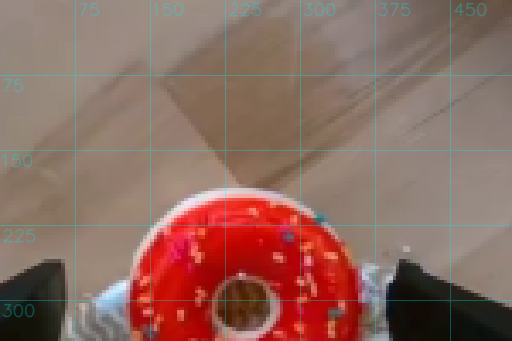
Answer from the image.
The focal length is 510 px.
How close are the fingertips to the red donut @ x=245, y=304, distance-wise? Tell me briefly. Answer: 1.3 cm.
